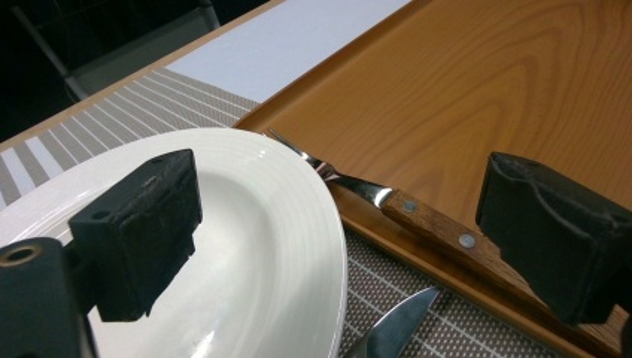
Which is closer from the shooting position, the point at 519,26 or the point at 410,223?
the point at 410,223

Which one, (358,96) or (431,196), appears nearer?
(431,196)

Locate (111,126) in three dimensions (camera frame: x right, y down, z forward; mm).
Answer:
(-200, -51, 315)

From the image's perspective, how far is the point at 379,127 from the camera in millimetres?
217

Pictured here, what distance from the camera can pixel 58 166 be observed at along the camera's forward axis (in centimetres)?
27.9

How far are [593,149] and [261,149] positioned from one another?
176 millimetres

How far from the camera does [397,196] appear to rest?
0.148 metres

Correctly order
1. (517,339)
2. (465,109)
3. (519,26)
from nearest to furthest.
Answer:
(517,339), (465,109), (519,26)

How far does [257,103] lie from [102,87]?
1.591 meters

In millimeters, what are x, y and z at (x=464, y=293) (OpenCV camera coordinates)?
(58, 44, 124)

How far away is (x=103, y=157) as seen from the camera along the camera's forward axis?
203 millimetres

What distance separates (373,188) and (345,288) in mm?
59

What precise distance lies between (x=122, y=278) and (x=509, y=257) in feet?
0.304

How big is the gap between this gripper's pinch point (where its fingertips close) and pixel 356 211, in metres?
0.059

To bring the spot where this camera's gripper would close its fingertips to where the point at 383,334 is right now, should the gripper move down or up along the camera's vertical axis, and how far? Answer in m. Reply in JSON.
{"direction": "down", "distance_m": 0.052}

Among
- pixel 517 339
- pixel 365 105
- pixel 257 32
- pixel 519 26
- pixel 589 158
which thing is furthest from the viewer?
pixel 257 32

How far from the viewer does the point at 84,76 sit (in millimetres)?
1437

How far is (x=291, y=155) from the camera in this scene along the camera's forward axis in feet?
0.542

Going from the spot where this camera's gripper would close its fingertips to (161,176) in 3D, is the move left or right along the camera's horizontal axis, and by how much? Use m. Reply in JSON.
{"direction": "left", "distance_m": 0.049}

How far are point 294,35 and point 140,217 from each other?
36.7 cm

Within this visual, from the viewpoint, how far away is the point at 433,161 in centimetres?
18.4

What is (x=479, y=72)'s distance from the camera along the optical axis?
0.789 feet

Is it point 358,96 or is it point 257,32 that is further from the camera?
point 257,32

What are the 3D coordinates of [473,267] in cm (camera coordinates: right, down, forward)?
(6.3, 3.5, 12.6)

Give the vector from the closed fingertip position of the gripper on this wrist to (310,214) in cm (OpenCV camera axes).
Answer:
(-1.2, 0.9, 2.7)

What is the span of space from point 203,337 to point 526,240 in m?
0.126

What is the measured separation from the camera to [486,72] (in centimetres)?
23.8
